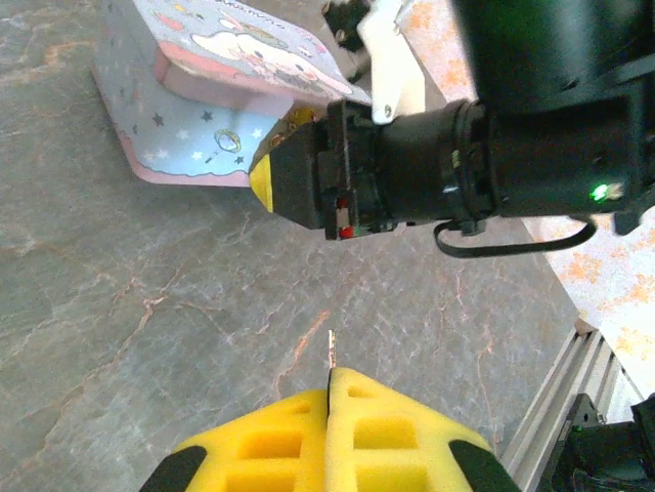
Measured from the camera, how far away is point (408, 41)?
0.817 metres

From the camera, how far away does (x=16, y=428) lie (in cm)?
17.3

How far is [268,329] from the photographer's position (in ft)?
0.906

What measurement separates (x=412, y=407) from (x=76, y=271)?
0.209m

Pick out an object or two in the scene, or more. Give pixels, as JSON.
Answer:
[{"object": "key", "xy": [331, 349]}, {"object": "small ring clasp", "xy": [226, 138]}]

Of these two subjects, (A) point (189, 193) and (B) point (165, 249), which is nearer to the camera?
(B) point (165, 249)

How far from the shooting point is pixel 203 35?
21.9cm

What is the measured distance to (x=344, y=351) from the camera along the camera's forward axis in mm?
310

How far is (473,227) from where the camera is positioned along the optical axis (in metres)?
0.193

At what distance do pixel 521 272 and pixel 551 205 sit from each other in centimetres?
47.7

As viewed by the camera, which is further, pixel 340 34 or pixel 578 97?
pixel 340 34

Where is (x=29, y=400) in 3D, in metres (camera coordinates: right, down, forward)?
(-0.132, 0.069, 0.179)

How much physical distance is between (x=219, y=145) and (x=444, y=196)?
134 millimetres

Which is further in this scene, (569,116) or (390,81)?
(390,81)

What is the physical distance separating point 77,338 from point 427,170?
0.192 m

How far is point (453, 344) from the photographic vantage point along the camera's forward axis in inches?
15.89

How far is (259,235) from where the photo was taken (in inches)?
12.18

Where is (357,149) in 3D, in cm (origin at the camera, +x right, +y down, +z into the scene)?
(1.7, -4.8, 19.6)
